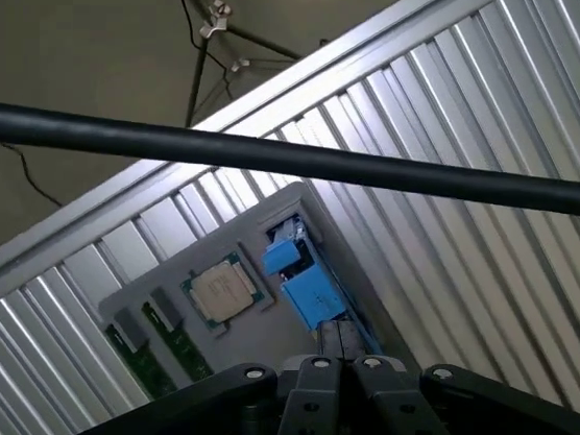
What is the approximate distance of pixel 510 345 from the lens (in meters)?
0.352

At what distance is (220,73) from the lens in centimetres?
108.2

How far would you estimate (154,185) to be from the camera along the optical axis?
0.347 meters

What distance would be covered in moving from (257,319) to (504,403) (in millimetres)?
275

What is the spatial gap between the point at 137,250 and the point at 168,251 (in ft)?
0.089

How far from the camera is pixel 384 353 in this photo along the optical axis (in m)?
0.352

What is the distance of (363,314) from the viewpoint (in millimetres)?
341

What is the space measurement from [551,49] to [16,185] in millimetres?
1344

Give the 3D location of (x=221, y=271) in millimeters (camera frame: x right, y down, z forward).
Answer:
(-54, 43, 328)

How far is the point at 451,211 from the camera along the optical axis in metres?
0.340

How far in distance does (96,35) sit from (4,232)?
0.630 meters

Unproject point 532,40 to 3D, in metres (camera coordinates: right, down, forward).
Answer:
(0.196, -0.143, 0.323)

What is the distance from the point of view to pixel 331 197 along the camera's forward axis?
341 mm

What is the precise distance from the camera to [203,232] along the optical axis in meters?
0.350

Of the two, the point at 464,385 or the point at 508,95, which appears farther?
the point at 508,95

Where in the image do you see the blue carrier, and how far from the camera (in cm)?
(307, 286), 18.4 cm

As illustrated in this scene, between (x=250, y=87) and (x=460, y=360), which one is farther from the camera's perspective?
(x=250, y=87)

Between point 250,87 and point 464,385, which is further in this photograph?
point 250,87
